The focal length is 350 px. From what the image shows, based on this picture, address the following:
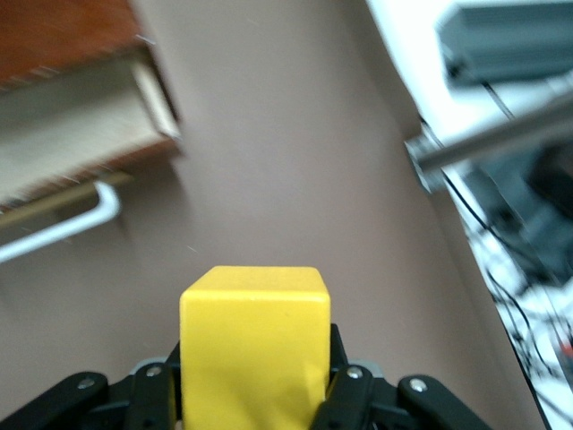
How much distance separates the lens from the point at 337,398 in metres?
0.10

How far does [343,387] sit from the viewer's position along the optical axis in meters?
0.11

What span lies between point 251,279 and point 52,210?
444 mm

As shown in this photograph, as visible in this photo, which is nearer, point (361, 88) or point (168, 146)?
point (168, 146)

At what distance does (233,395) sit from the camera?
0.387 ft

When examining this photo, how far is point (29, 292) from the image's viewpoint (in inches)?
17.76

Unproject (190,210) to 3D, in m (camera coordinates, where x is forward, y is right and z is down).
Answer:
(0.495, -0.141, -0.009)

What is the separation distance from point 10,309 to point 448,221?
2.121ft

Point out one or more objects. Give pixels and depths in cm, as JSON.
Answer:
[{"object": "yellow block", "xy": [255, 344], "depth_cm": 11.8}]

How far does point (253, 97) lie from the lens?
0.52 meters

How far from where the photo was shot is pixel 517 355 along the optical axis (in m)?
0.50

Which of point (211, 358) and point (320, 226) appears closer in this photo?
point (211, 358)

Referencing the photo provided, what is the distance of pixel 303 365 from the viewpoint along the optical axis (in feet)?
0.39

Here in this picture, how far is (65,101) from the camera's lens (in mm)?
355

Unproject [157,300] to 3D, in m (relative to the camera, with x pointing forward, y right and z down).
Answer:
(0.479, -0.183, 0.117)

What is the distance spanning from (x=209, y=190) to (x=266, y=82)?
186 mm

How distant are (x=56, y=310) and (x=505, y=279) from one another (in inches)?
24.20

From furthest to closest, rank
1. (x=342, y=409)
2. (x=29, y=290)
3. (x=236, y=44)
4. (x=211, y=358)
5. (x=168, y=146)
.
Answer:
(x=236, y=44) → (x=29, y=290) → (x=168, y=146) → (x=211, y=358) → (x=342, y=409)
